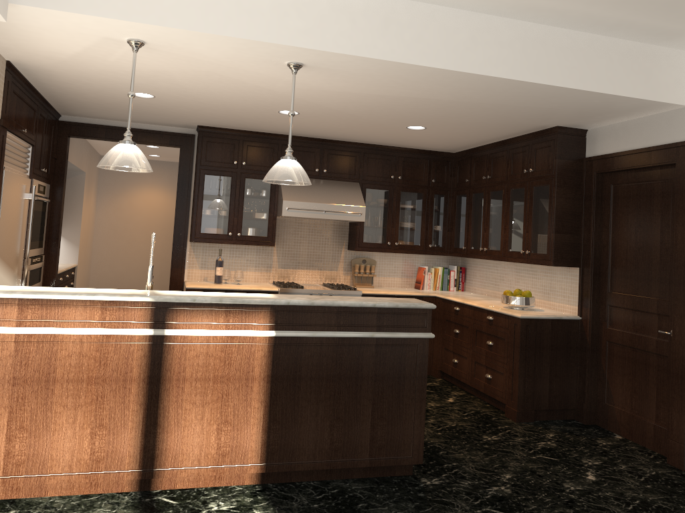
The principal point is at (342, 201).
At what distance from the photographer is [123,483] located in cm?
327

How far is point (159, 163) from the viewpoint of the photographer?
988 cm

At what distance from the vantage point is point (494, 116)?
5.05m

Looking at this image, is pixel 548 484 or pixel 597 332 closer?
pixel 548 484

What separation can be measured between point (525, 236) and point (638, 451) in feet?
6.60

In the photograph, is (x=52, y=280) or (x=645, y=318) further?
(x=52, y=280)

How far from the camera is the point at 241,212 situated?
643cm

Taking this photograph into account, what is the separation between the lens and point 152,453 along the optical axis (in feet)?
10.7

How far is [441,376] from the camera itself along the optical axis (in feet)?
21.3

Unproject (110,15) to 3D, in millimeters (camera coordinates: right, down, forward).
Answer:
(-1264, -1007, 3210)

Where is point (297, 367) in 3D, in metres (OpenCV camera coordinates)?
(-0.27, 0.99, 3.50)

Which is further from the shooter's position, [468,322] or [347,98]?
[468,322]

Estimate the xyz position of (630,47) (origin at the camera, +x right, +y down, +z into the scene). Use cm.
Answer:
(205, -109, 420)

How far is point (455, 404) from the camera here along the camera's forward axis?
5.48 m

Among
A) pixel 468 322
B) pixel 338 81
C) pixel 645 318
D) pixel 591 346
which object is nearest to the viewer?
pixel 338 81

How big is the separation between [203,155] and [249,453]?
12.0ft

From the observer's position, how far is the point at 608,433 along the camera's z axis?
15.9 feet

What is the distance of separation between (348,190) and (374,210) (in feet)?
1.45

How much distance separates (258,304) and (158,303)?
1.84 ft

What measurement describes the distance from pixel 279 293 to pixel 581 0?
13.0ft

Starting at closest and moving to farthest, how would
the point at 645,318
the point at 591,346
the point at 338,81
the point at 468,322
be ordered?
the point at 338,81 < the point at 645,318 < the point at 591,346 < the point at 468,322

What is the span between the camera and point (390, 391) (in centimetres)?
366

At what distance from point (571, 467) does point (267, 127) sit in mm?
4116
